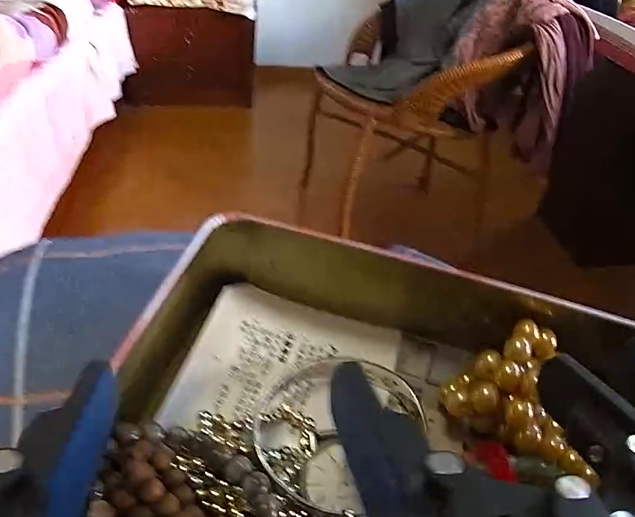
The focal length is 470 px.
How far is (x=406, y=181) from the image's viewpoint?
1566 millimetres

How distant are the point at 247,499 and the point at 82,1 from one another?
1.611m

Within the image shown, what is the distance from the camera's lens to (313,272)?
192 mm

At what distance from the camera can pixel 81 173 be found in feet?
4.553

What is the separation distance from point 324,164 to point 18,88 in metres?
1.050

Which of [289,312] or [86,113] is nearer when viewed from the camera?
[289,312]

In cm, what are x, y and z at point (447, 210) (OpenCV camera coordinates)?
(42.7, -15.2, 146.7)

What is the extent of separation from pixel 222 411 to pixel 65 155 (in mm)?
1093

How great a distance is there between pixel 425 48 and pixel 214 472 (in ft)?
4.158

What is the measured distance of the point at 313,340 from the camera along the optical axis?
193 mm

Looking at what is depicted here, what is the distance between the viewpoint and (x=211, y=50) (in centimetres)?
172.8

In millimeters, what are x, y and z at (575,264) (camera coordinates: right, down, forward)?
(856, 22, 1361)

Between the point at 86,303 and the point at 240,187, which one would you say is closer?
the point at 86,303

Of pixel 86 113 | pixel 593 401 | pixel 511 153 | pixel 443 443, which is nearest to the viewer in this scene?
pixel 593 401

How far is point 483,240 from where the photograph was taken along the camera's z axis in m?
1.373

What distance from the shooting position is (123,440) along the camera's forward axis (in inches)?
4.92

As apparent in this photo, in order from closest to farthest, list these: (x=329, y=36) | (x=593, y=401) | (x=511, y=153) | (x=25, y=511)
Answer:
(x=25, y=511)
(x=593, y=401)
(x=511, y=153)
(x=329, y=36)

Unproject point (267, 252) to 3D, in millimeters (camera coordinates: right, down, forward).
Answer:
(-20, -2, 189)

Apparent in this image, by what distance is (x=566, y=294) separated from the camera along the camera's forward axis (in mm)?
1242

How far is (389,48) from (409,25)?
0.322 ft

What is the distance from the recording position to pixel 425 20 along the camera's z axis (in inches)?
45.87

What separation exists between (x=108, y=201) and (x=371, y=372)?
1.295 metres

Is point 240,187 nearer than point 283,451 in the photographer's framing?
No
